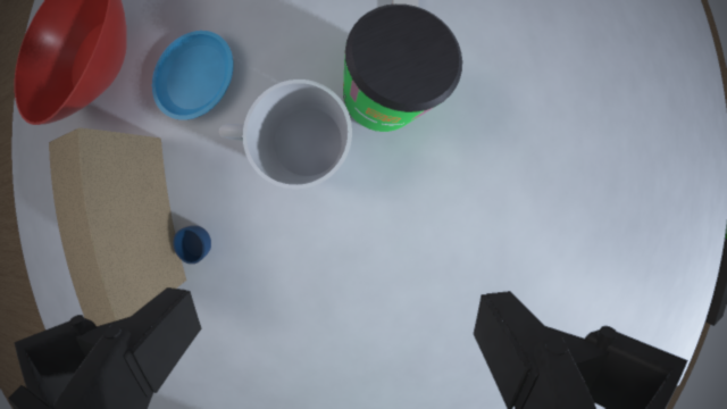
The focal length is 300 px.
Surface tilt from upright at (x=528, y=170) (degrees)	90
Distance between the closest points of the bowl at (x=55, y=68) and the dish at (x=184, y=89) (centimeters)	5
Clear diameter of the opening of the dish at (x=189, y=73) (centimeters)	8
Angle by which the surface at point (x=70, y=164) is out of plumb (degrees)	90
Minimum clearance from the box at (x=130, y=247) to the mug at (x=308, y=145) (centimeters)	9
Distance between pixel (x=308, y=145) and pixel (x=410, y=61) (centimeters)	14
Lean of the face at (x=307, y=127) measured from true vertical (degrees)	90
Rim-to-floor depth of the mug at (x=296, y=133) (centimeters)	7
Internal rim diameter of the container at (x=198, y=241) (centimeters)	3
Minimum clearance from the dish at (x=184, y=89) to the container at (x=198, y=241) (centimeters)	10
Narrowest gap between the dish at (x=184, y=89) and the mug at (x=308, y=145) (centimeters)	4
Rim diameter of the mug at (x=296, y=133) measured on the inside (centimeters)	7
